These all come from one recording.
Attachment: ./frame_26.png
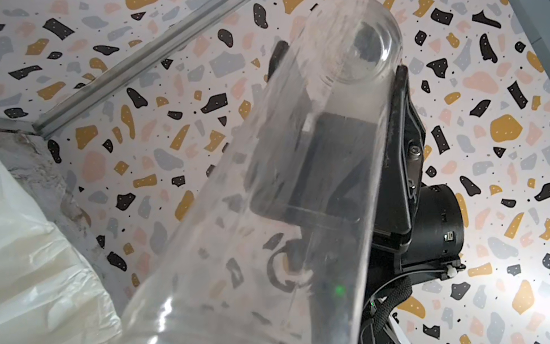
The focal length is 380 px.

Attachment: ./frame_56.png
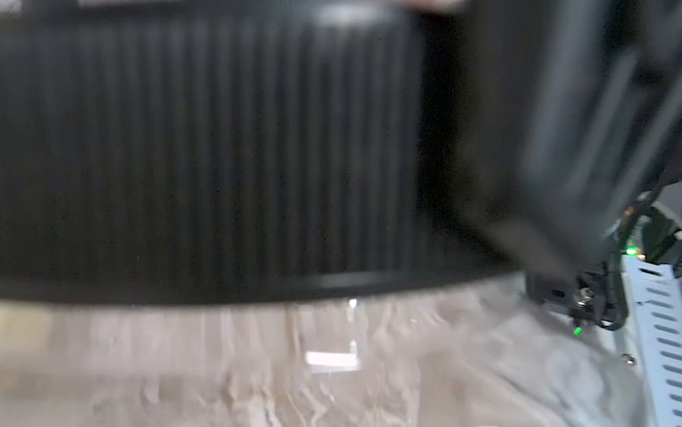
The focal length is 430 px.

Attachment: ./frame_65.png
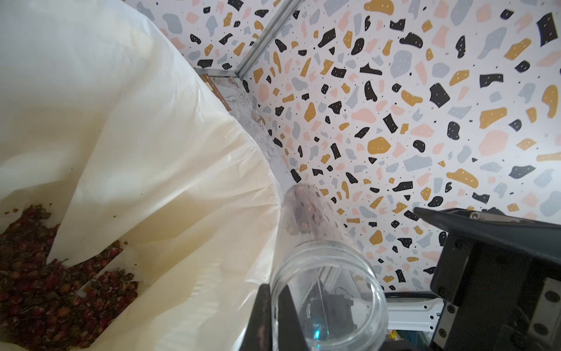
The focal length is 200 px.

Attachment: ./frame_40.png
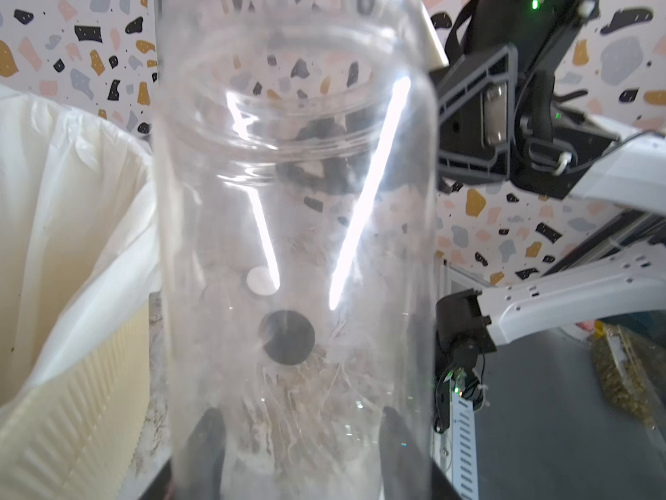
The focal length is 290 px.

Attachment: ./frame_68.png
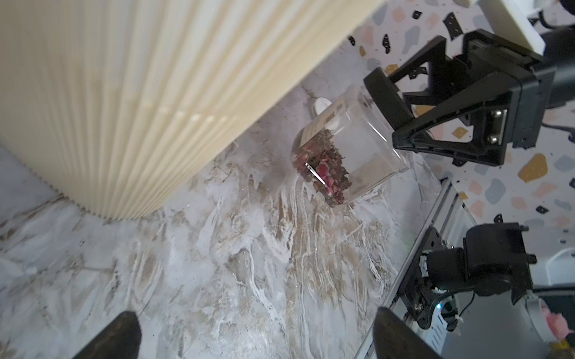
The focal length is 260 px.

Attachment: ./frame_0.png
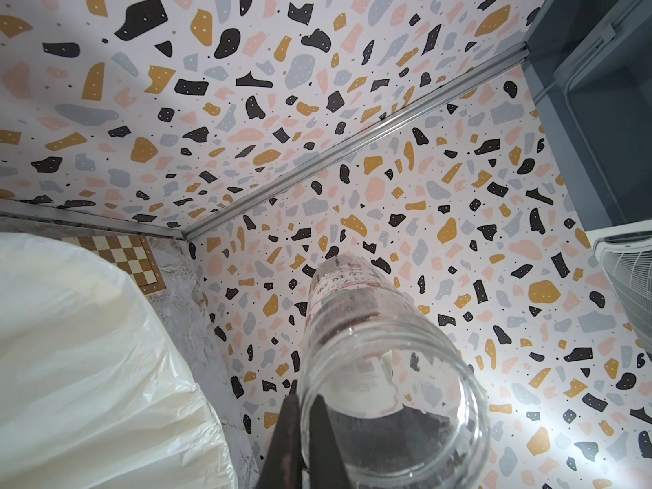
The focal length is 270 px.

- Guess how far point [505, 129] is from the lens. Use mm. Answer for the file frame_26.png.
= 691
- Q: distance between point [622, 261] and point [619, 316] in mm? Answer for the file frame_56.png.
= 61
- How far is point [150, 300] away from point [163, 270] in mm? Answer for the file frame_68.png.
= 27
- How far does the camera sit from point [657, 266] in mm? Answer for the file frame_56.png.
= 426
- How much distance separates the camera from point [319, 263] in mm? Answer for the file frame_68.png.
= 380
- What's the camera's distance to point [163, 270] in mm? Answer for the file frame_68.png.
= 250
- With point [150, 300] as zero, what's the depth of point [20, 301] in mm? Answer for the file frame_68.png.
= -55
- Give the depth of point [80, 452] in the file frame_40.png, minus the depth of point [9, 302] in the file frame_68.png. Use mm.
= -29
